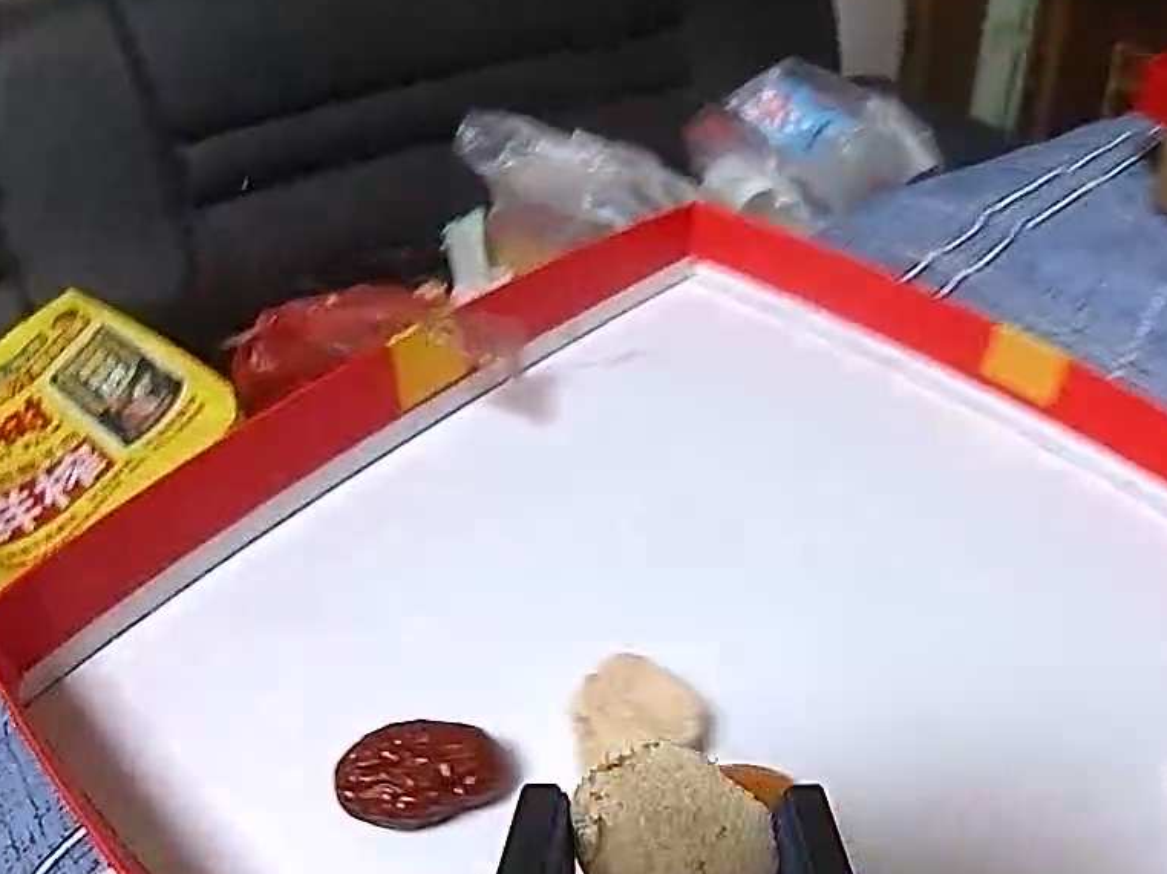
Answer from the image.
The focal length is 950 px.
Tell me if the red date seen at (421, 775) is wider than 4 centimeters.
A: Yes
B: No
B
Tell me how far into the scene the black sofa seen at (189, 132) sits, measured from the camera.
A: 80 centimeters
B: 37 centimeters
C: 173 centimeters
A
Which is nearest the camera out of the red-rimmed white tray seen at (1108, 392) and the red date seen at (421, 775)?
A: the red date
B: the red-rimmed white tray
A
